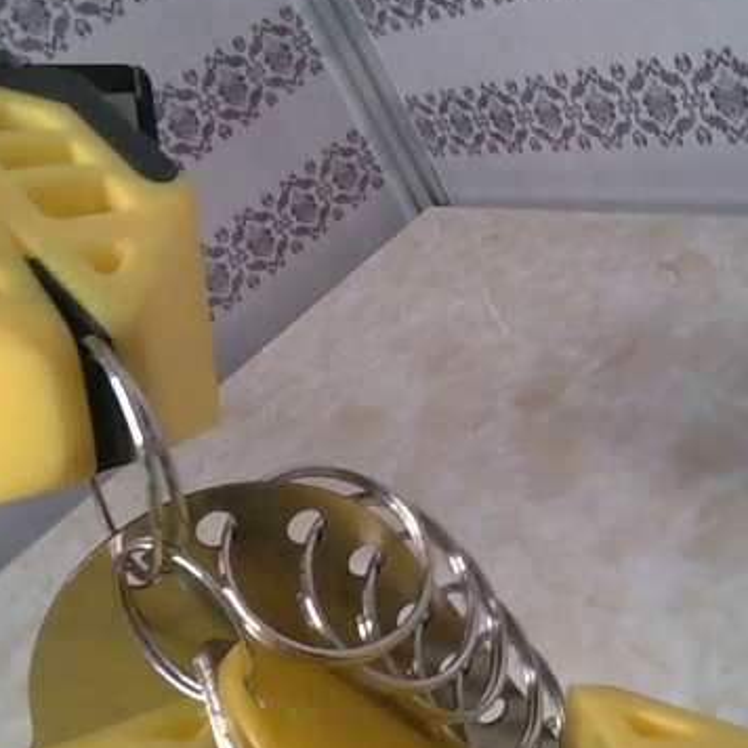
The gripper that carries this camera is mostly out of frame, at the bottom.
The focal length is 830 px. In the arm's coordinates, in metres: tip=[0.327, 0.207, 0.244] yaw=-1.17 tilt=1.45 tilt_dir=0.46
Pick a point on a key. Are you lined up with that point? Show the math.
Key: pixel (351, 742)
Going straight down, the gripper lands at: (420, 726)
Gap right in the picture ≈ -0.004 m
Gap up in the picture ≈ -0.006 m
Picture right, in the arm's axes = (cos(yaw), sin(yaw)) = (cos(-1.17), sin(-1.17)) = (0.390, -0.921)
Picture up, in the arm's axes = (-sin(yaw), cos(yaw)) = (0.921, 0.390)
Move = gap right · picture right + gap up · picture up = -0.004 · (0.390, -0.921) + (-0.006) · (0.921, 0.390) = (-0.007, 0.001) m
Goal = tip + move = (0.327, 0.207) + (-0.007, 0.001) = (0.320, 0.208) m
Distance to move = √((-0.007)² + 0.001²) = 0.007 m
Lined up (within 0.02 m)? 0.007 < 0.02, so yes
